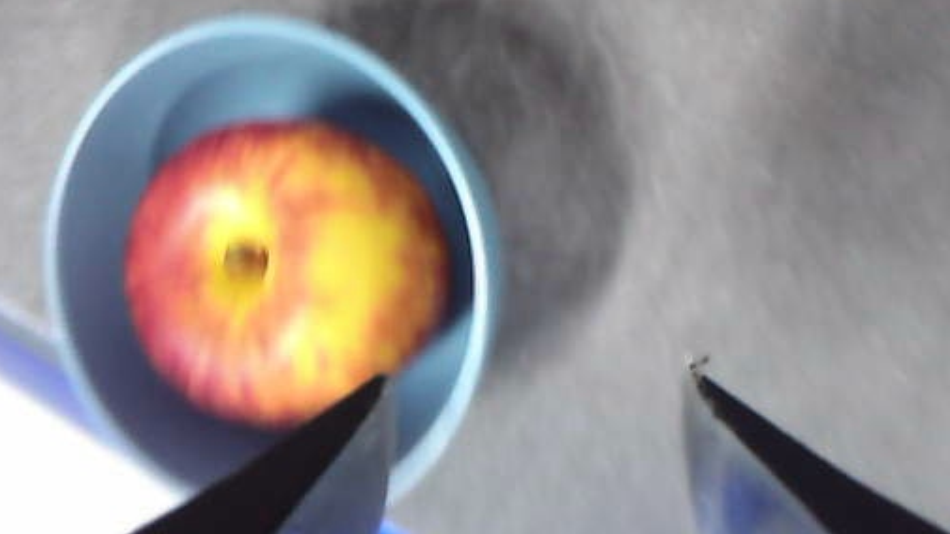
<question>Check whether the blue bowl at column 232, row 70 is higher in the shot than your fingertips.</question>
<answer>Yes.</answer>
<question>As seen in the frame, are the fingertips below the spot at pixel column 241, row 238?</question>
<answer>Yes.</answer>
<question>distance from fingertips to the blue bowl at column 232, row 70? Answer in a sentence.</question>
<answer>The blue bowl is located 13.7 cm from the end effector's fingertips.</answer>
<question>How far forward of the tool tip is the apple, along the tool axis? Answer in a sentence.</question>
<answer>The approach depth from the fingertips to the apple is about 6.0 cm.</answer>
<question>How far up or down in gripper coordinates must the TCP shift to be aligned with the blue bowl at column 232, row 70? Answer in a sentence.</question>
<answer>The gripper's vertical error to the blue bowl at column 232, row 70, expressed in its own frame, is 3.2 cm up.</answer>
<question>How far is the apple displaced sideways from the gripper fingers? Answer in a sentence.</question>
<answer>The sideways correction needed to align the end effector with the apple is 5.8 cm to the left.</answer>
